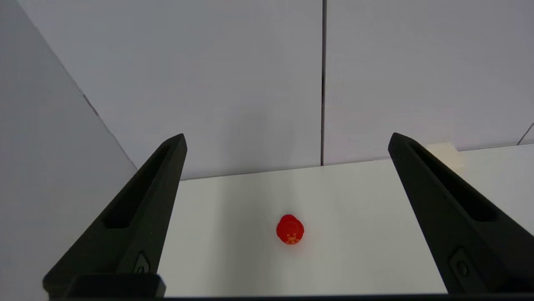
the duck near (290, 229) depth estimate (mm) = 442
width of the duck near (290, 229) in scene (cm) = 5
